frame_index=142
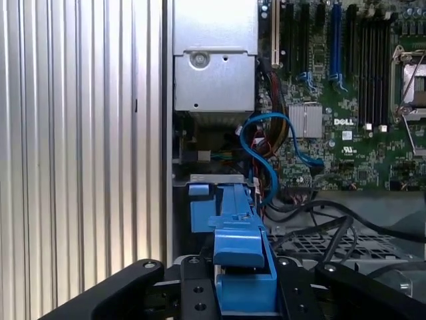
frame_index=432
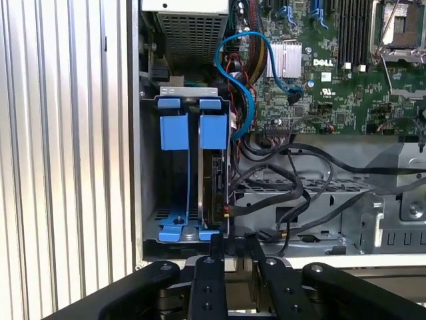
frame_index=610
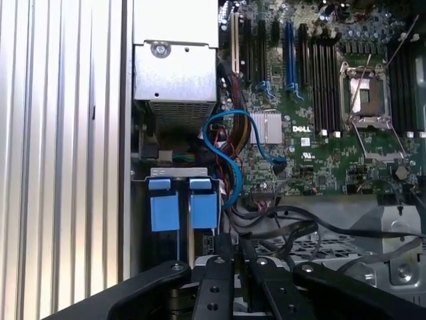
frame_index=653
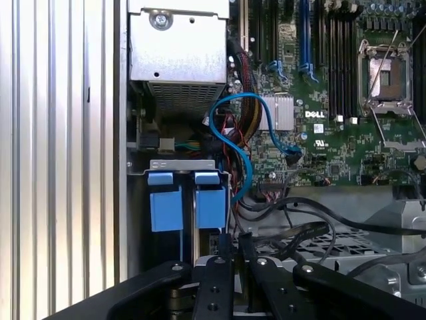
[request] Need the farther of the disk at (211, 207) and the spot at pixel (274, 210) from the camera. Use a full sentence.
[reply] Of the disk at (211, 207) and the spot at pixel (274, 210), the one with the larger depth is the spot at pixel (274, 210).
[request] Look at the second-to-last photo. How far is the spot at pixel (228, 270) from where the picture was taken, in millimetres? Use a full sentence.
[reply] The spot at pixel (228, 270) has a depth from the camera of 106 mm.
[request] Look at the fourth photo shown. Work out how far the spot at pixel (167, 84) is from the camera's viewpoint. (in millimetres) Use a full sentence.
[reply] The camera is separated from the spot at pixel (167, 84) by 174 mm.
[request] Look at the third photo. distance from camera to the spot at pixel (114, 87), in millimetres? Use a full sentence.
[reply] The distance between the lens and the spot at pixel (114, 87) is 349 mm.
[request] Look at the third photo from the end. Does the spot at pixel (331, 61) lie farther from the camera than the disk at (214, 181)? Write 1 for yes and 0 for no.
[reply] 1
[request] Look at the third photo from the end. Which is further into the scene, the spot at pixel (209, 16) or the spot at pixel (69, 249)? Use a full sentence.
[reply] Of the spot at pixel (209, 16) and the spot at pixel (69, 249), the camera is farther from the spot at pixel (69, 249).
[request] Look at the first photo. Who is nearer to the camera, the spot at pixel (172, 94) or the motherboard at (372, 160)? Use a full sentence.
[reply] Between the spot at pixel (172, 94) and the motherboard at (372, 160), the one more in the foreground is the spot at pixel (172, 94).
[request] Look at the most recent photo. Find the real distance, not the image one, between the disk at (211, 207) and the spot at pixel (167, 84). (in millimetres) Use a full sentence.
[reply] Going straight from the disk at (211, 207) to the spot at pixel (167, 84) covers 88 mm.
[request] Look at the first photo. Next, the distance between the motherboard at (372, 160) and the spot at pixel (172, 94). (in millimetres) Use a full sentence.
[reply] Measured point to point, the motherboard at (372, 160) and the spot at pixel (172, 94) are 294 mm apart.
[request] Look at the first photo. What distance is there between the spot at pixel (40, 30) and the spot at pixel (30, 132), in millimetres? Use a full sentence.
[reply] The estimated distance from the spot at pixel (30, 132) to the spot at pixel (40, 30) is 140 mm.
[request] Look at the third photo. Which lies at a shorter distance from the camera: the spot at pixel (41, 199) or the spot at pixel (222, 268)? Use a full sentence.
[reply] Between the spot at pixel (41, 199) and the spot at pixel (222, 268), the one that comes first in depth is the spot at pixel (222, 268).
